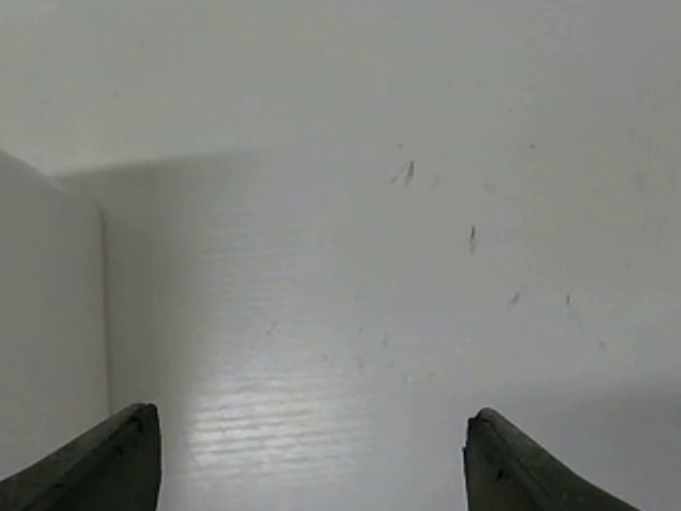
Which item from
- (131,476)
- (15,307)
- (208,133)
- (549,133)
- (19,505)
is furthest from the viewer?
(208,133)

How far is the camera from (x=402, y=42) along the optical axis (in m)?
0.337

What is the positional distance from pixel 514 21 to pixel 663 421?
0.165 metres

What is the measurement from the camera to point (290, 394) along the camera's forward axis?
32.0 centimetres

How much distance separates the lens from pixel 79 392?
1.001 feet

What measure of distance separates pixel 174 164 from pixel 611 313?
0.186 metres

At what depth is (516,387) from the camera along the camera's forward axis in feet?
0.999

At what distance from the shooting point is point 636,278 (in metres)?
0.304

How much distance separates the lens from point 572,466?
29.6cm

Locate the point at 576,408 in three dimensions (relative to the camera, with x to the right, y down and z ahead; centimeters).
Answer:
(8.8, 5.7, 29.9)

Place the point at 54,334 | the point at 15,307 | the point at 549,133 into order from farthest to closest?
the point at 549,133
the point at 54,334
the point at 15,307

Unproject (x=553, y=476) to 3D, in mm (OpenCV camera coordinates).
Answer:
(28, 29, 106)

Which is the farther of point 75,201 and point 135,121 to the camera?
point 135,121

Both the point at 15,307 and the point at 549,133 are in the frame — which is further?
the point at 549,133

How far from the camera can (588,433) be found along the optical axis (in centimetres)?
29.7

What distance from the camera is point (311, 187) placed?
0.333m

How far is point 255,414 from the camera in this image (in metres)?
0.321

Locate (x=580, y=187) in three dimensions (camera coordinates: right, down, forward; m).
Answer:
(0.092, -0.026, 0.314)

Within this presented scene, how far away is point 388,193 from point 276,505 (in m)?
0.131

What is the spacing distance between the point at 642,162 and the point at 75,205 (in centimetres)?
22.1

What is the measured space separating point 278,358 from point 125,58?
148 mm

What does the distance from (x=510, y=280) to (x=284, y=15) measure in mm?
146
